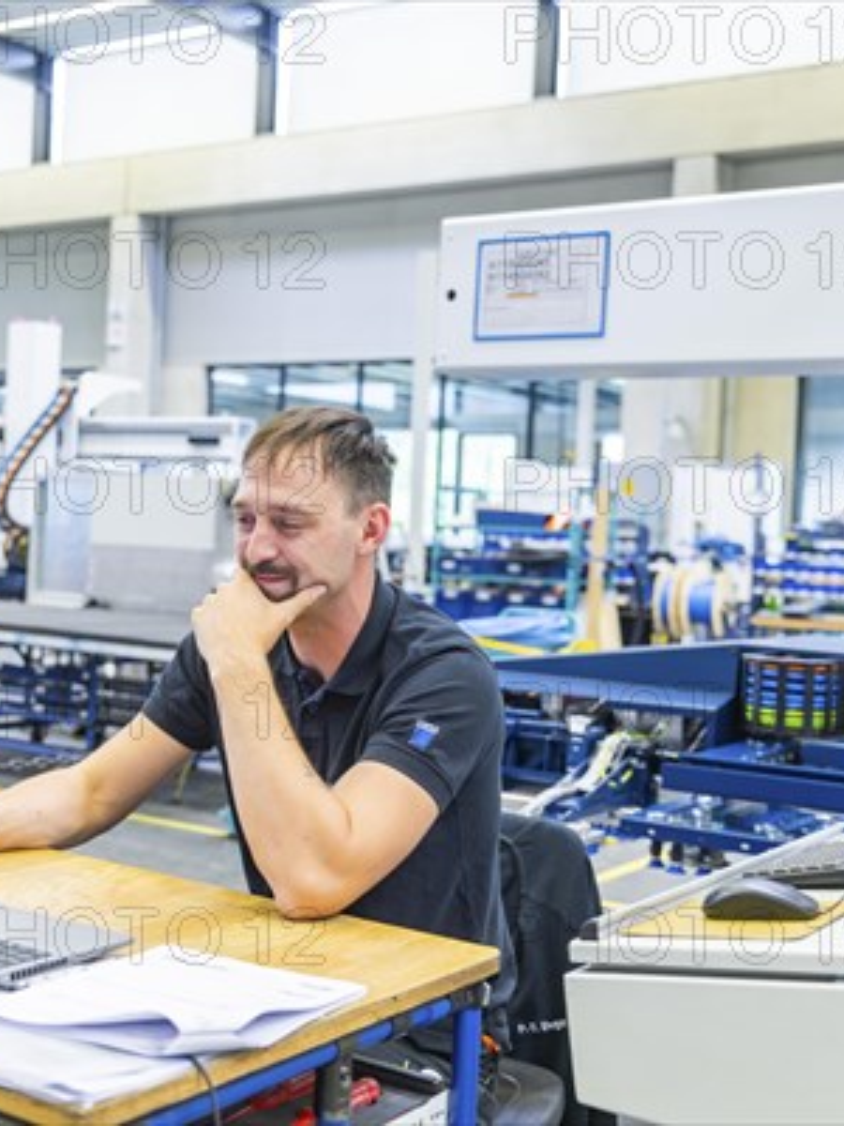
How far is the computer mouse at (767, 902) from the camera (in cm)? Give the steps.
Edges: (701, 903), (819, 903)
Actual size ≈ 11.2 cm
Apparent size = 819 - 701 = 118 px
Focal length ≈ 1510 px
Depth = focal length · actual size / apparent size = 1510 · 11.2 / 118 = 143.3 cm
